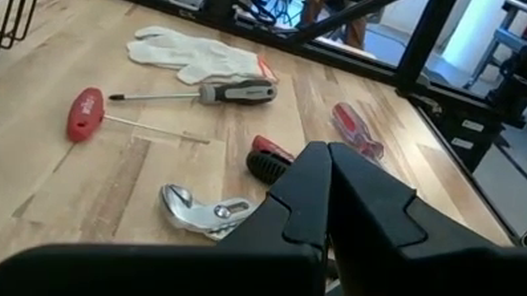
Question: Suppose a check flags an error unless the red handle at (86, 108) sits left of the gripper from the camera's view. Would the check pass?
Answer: yes

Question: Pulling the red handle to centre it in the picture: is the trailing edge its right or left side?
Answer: left

